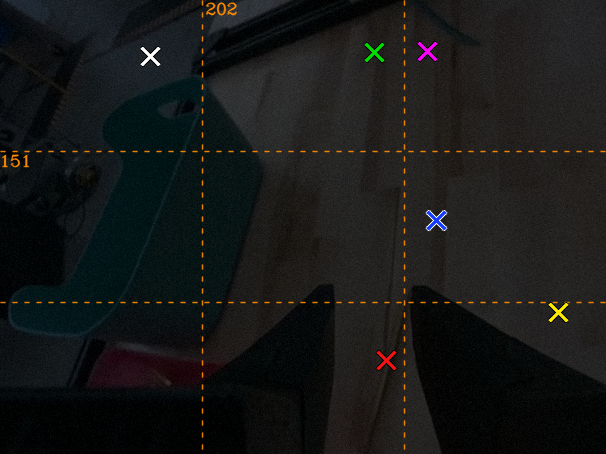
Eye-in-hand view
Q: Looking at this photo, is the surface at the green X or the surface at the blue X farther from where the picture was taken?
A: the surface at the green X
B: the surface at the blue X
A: A: the surface at the green X
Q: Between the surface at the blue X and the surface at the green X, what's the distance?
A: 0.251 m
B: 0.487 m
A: A: 0.251 m
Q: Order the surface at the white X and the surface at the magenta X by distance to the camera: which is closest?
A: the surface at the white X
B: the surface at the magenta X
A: B: the surface at the magenta X
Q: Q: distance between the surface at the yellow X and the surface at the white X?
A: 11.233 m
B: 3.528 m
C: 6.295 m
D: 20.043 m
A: B: 3.528 m
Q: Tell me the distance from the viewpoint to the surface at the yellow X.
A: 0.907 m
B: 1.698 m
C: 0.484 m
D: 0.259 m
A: D: 0.259 m
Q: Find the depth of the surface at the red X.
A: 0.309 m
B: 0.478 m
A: A: 0.309 m
